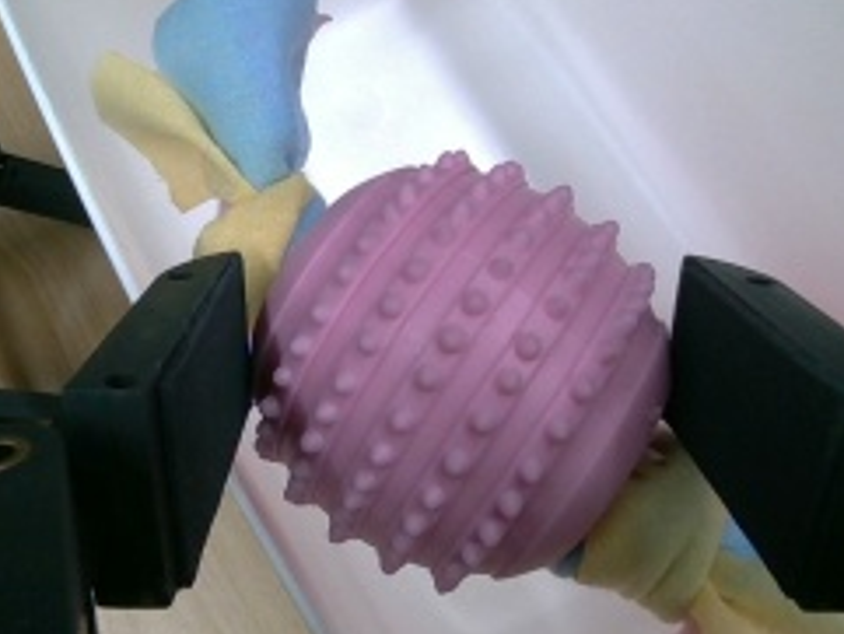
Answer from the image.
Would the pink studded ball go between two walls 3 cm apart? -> no
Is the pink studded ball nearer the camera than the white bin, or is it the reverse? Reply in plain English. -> In this photo, of the pink studded ball and the white bin, the one closer to the camera is the pink studded ball.
